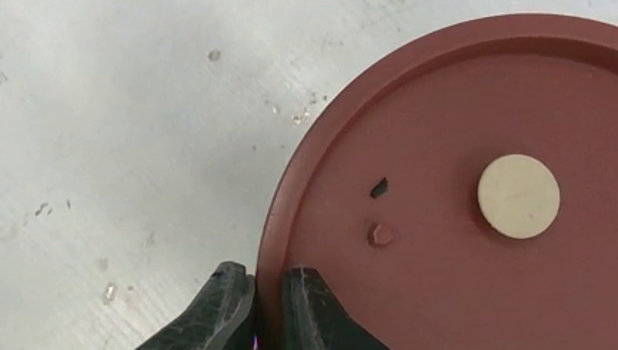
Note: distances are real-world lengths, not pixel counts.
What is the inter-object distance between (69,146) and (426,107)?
0.814 ft

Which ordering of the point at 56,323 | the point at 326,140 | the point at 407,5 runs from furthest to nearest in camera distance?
the point at 407,5, the point at 56,323, the point at 326,140

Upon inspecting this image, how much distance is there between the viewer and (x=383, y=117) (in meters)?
0.165

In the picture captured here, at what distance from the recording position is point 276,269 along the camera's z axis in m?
0.147

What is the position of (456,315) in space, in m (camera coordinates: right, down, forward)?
(0.038, 0.036, 0.160)

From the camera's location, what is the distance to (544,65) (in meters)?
0.170

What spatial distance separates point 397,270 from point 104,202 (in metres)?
0.229

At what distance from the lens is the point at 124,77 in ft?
1.166

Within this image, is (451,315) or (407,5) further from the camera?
(407,5)

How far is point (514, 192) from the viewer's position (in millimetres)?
160

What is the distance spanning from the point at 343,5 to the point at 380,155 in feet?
0.704

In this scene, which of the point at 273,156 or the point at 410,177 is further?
the point at 273,156

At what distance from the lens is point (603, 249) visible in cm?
16.5

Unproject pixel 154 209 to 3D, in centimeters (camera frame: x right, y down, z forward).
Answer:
(-8.6, 1.9, 34.1)

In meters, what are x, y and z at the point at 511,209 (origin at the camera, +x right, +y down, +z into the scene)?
(0.051, 0.009, 0.160)

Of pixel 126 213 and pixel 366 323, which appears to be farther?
pixel 126 213

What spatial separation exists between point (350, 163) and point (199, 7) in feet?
0.760

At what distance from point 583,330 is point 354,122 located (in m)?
0.081

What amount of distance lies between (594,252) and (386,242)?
5.6 centimetres

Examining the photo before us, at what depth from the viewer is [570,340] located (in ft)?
0.532

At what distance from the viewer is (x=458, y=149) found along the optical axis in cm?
16.6

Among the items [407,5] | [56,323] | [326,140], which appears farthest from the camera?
[407,5]

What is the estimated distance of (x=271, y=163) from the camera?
344 mm
